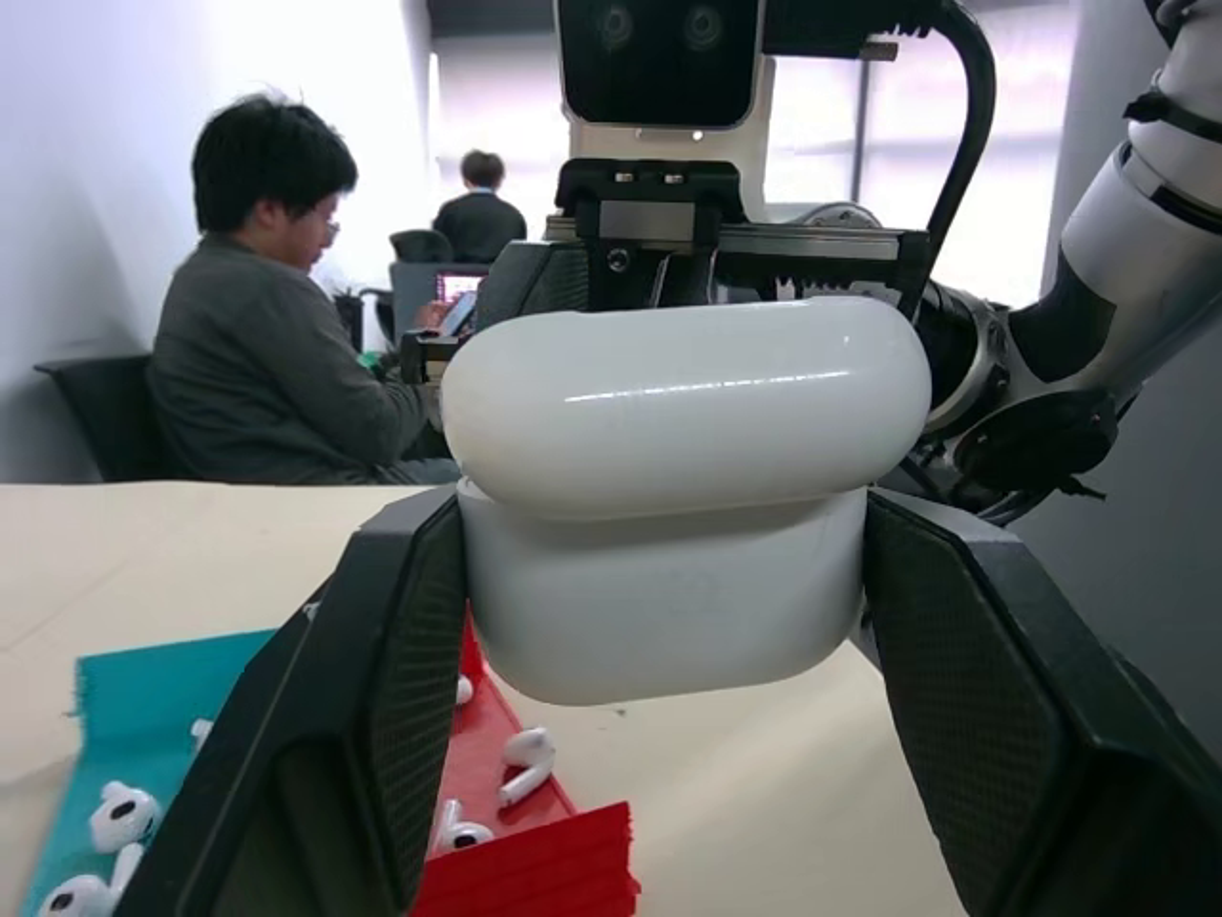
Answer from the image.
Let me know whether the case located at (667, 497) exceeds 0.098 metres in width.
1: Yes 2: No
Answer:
2: No
